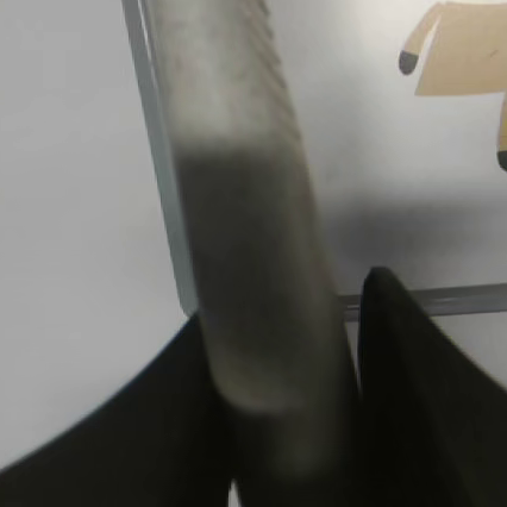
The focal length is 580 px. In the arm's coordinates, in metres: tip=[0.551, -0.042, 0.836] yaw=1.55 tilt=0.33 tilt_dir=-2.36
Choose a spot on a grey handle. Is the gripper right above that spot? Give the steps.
Grey handle: at (232, 150)
Where the gripper would land: (306, 322)
Gap right in the picture ≈ -0.001 m
Gap up in the picture ≈ 0.040 m
Picture right, in the arm's axes = (cos(yaw), sin(yaw)) = (cos(1.55), sin(1.55)) = (0.021, 1.000)
Picture up, in the arm's axes = (-sin(yaw), cos(yaw)) = (-1.000, 0.021)
Move = gap right × picture right + gap up × picture up = -0.001 × (0.021, 1.000) + 0.040 × (-1.000, 0.021) = (-0.040, 0.000) m
New position = tip + move = (0.551, -0.042) + (-0.040, 0.000) = (0.511, -0.042) m
Length of the move = √((-0.040)² + 0.000²) = 0.040 m
Lined up (within 0.02 m)? 0.040 ≥ 0.02, so no
